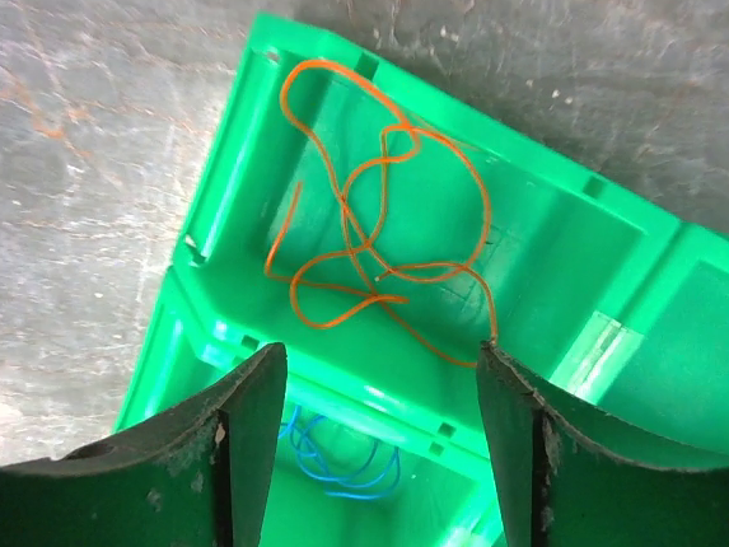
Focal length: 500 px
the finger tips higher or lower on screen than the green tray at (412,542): Higher.
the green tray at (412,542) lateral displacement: Right by 0.015 m.
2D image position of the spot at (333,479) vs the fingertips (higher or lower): Lower.
